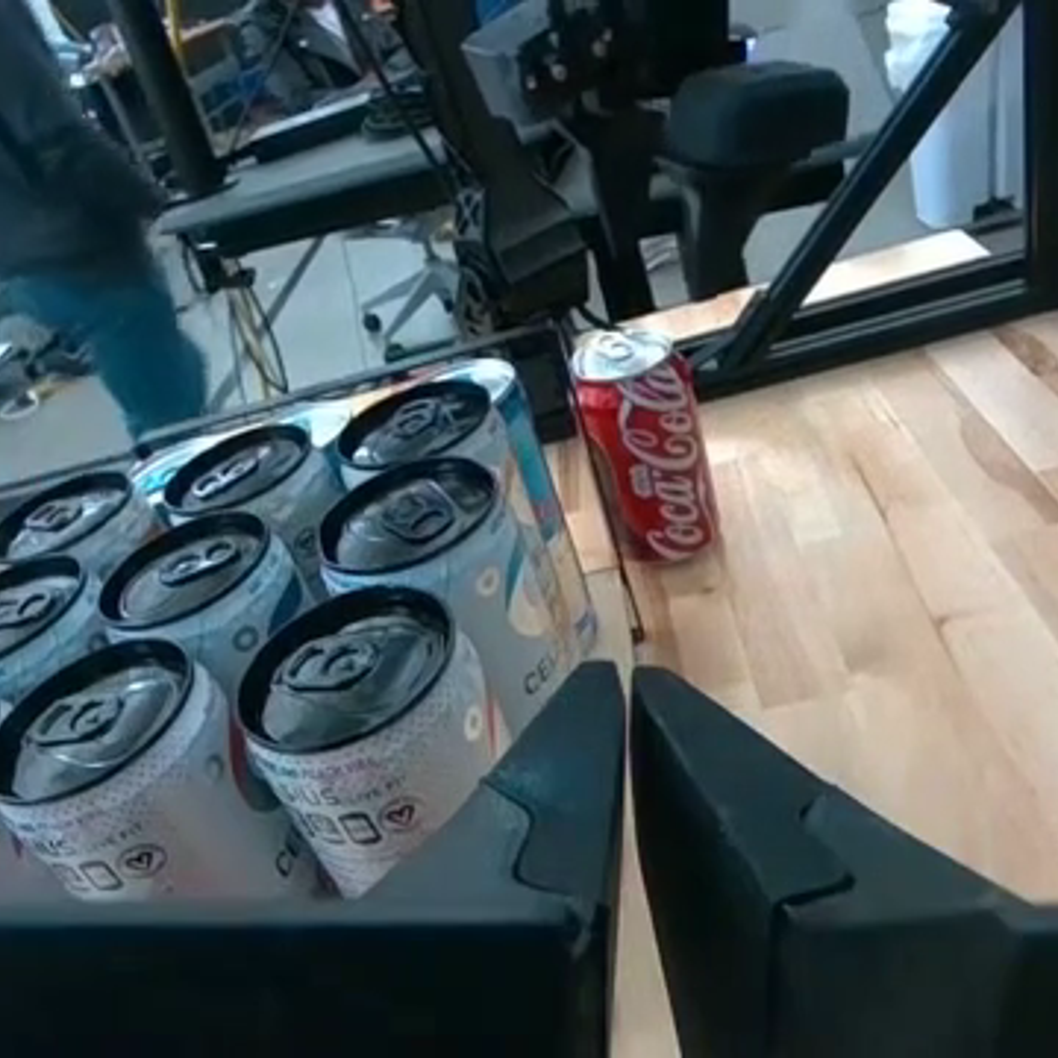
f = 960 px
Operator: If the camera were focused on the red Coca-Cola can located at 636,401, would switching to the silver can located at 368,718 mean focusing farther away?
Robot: no
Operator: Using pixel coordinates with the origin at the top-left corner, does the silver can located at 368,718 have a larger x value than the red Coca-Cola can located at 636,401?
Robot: no
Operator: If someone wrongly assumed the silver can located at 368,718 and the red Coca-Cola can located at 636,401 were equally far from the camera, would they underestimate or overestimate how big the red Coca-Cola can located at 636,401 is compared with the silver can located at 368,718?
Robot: underestimate
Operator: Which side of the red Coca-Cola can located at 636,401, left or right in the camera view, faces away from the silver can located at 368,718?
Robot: right
